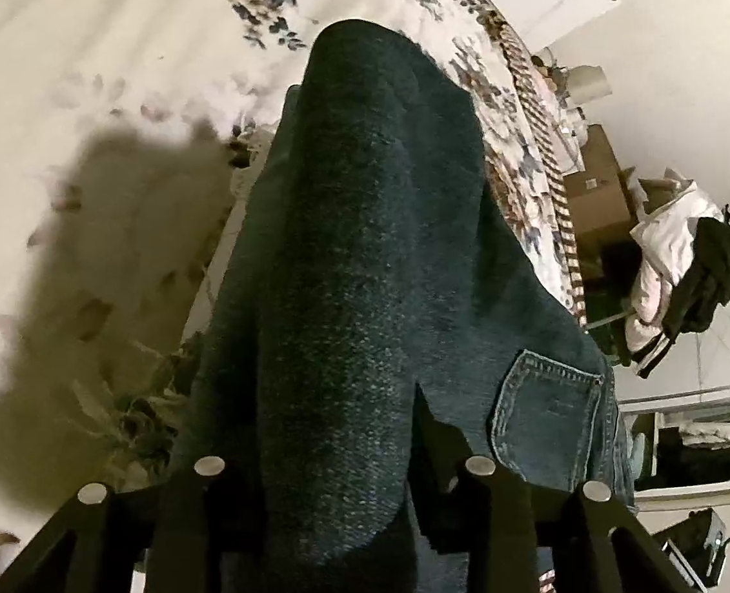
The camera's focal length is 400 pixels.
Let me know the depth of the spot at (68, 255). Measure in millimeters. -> 153 millimeters.
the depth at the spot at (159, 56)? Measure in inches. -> 8 inches.
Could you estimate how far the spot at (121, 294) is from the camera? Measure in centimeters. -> 17 centimeters.
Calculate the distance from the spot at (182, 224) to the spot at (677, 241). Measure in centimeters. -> 180 centimeters.
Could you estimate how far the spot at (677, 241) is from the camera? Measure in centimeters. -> 128 centimeters.
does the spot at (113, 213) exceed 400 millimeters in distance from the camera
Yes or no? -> No.
